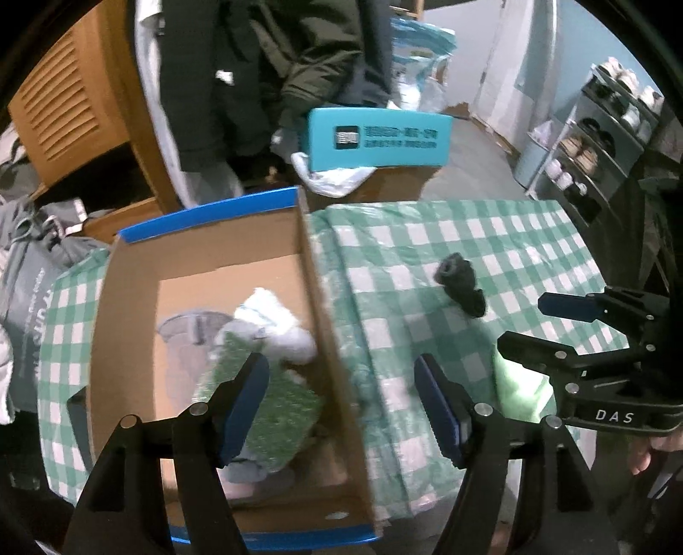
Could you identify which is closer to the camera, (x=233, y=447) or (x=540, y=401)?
(x=233, y=447)

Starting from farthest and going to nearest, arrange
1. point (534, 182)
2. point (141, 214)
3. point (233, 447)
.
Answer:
point (534, 182), point (141, 214), point (233, 447)

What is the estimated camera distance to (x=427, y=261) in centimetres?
35.6

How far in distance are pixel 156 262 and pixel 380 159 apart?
0.475 metres

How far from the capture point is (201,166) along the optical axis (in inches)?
17.76

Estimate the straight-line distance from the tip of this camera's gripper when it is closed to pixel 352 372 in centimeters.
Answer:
14.6

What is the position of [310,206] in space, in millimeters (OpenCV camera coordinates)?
(-77, -210, 656)

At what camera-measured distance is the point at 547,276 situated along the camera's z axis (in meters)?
0.371

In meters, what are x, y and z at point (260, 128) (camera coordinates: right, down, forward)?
(-0.169, -0.340, 0.467)

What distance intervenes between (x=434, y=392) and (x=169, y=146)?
67.8 cm

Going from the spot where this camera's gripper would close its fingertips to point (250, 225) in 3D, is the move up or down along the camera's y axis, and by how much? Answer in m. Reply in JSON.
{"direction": "up", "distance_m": 0.104}

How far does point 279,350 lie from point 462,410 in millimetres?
173

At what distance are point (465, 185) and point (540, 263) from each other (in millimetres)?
818

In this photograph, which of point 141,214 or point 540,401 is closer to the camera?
point 540,401

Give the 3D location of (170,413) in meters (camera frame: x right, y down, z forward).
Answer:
(-0.196, 0.145, 0.231)

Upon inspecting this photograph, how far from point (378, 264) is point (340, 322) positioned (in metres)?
0.094

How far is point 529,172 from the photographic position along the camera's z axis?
40.25 inches

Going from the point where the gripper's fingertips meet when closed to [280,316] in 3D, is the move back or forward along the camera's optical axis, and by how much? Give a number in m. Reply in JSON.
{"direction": "forward", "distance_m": 0.122}

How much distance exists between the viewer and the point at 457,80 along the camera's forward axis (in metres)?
1.202

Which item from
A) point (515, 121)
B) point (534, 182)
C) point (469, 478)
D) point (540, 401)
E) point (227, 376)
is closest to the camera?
point (469, 478)

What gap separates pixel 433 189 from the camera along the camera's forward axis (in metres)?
1.006

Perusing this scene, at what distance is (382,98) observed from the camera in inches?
17.57

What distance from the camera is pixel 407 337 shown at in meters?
0.293

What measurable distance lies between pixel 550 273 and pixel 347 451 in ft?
1.507

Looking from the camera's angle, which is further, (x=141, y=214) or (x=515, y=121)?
(x=515, y=121)

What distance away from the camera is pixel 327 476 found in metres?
0.213

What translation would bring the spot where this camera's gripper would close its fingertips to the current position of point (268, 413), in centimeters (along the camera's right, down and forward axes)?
(-5.6, 6.5, 5.5)
